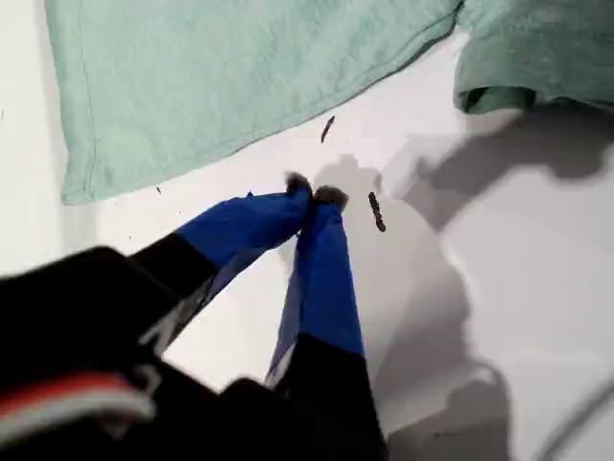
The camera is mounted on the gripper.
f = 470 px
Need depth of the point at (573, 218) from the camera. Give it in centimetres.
approx. 15.2 centimeters

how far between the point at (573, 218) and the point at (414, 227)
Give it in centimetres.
approx. 5.1 centimeters

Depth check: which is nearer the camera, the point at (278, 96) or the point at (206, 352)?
the point at (278, 96)

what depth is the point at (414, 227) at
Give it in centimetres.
approx. 17.5 centimeters

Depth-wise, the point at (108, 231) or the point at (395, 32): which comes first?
the point at (395, 32)

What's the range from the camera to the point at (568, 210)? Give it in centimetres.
approx. 15.2 centimeters

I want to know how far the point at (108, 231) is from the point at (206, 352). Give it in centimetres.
approx. 8.5 centimeters

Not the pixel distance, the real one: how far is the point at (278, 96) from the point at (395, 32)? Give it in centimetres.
approx. 5.2 centimeters

